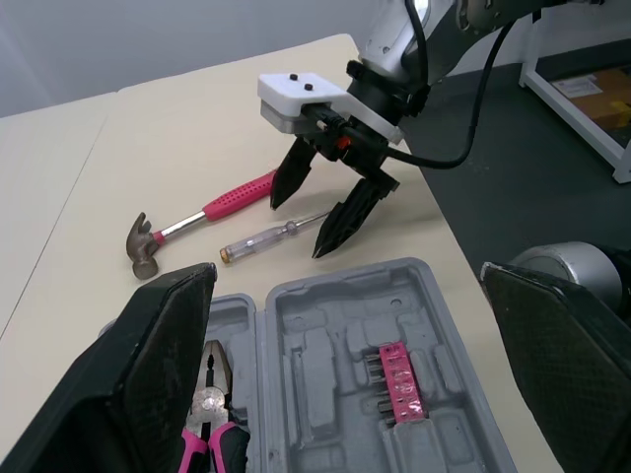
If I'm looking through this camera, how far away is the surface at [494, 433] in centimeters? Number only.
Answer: 19.8
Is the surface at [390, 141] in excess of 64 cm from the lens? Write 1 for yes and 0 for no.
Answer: 0
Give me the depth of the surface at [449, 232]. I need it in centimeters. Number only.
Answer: 31.9
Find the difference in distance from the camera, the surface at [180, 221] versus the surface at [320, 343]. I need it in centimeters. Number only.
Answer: 12.0
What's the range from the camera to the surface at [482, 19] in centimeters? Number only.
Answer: 24.2
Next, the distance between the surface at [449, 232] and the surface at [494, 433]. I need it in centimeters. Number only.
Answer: 16.2
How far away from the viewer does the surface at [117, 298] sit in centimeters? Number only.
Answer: 33.4
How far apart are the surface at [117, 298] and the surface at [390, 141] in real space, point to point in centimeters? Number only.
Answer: 26.3
